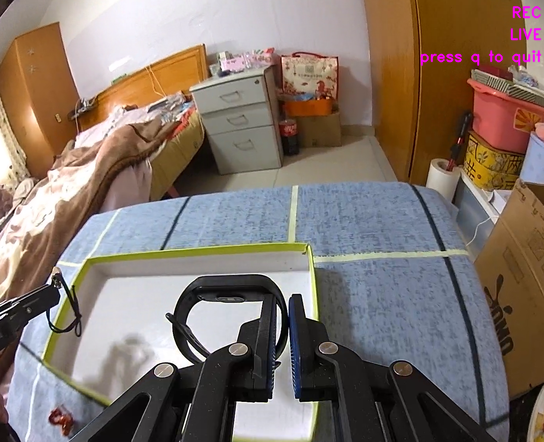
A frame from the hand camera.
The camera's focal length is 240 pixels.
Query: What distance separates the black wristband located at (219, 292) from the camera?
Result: about 126 mm
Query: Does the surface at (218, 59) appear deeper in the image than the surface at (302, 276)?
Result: yes
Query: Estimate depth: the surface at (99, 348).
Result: about 174 mm
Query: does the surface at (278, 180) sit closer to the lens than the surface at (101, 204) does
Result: no
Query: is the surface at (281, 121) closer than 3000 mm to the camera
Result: yes
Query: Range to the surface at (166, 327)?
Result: about 186 mm
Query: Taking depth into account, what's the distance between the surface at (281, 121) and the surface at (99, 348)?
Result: about 1380 mm
